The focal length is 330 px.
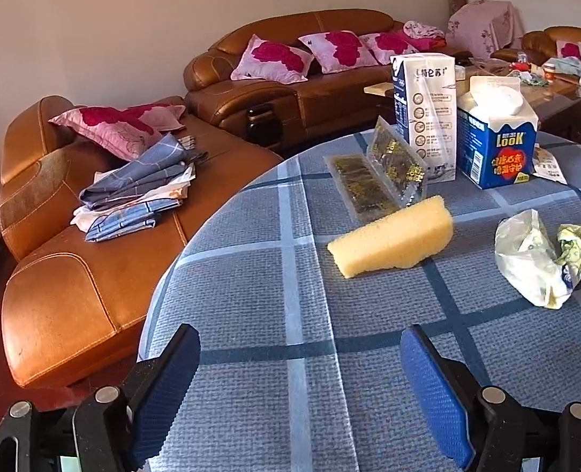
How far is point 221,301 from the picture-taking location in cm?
22.4

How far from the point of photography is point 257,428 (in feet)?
0.479

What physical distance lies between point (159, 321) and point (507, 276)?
0.249 m

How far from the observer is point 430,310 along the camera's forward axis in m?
0.193

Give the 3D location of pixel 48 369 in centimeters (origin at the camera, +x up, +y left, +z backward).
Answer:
(-31.4, 58.3, -58.7)

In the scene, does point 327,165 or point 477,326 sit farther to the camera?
point 327,165

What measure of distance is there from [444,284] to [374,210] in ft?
0.325

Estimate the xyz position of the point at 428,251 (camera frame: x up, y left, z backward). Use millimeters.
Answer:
(-10, -95, -216)

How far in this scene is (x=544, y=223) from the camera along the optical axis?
0.229 meters

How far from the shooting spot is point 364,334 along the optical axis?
0.189 meters

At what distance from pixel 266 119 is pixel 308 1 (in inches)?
61.01

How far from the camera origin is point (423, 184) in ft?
0.838

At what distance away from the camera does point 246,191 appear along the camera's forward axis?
34.3cm

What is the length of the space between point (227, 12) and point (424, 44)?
1.597 meters

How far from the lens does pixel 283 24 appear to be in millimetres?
2138

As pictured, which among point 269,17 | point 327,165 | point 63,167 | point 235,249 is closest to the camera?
point 235,249

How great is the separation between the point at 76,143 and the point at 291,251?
49.47 inches

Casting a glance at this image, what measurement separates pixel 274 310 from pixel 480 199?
21.6 centimetres

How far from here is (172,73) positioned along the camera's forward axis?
2.147 metres

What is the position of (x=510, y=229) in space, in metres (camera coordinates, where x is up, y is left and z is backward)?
(0.006, -0.161, -0.205)

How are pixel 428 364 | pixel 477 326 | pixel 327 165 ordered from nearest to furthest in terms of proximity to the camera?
pixel 428 364, pixel 477 326, pixel 327 165

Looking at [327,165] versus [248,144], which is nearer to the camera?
[327,165]

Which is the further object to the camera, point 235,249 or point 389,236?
point 235,249
